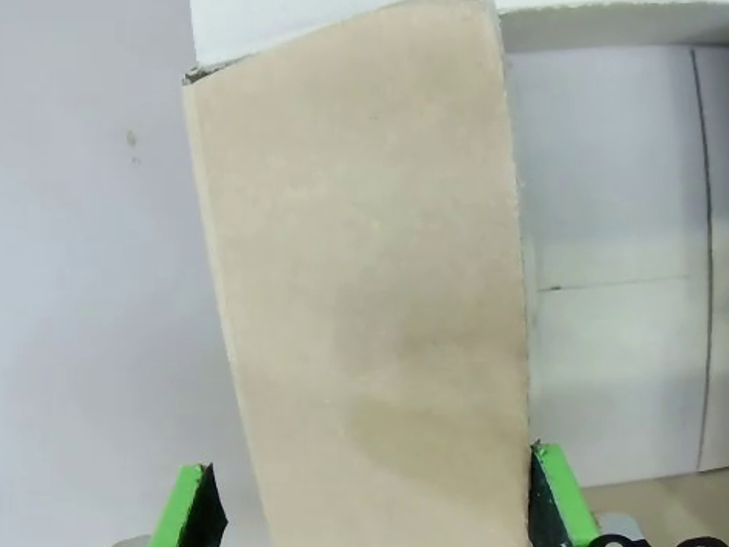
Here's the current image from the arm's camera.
pixel column 654, row 464 z-depth: 0.29 m.
farther object (pixel column 64, row 510 | pixel column 166, row 71): Pixel column 64, row 510.
pixel column 166, row 71 → pixel column 654, row 464 length: 0.37 m.
direct distance pixel column 64, row 510–pixel column 314, row 214: 0.41 m.
depth of pixel column 314, row 214: 0.14 m.
pixel column 82, row 540 vs pixel column 284, row 149 farther: Pixel column 82, row 540.
pixel column 82, row 540 distance from pixel column 36, row 481: 0.07 m.
